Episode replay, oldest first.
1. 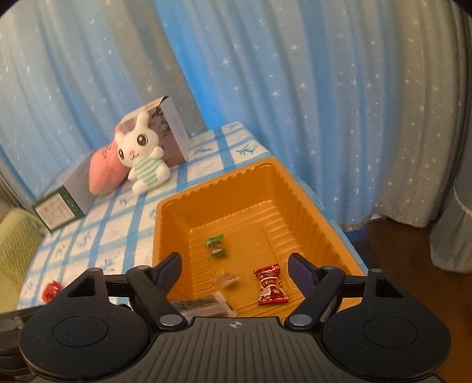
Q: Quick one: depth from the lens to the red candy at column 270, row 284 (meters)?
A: 0.241
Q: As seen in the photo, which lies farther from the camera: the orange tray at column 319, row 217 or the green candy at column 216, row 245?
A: green candy
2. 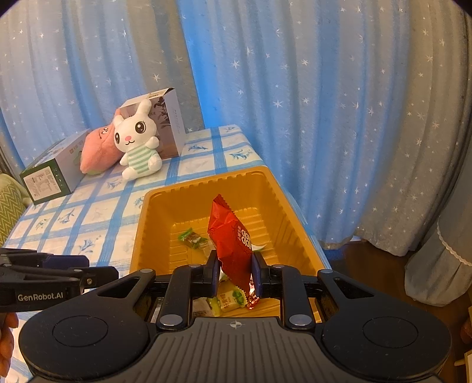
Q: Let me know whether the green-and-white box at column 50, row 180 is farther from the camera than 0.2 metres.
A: yes
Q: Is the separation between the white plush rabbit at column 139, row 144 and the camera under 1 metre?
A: yes
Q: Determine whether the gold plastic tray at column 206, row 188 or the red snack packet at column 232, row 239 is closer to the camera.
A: red snack packet
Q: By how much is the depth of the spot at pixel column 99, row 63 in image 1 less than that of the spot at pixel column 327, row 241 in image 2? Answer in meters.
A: 0.496
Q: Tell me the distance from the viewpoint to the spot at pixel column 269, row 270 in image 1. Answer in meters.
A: 0.262
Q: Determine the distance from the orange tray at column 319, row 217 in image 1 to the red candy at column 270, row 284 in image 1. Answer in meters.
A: 0.093
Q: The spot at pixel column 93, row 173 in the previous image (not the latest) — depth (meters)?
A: 0.560
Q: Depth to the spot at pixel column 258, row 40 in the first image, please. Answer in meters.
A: 0.539
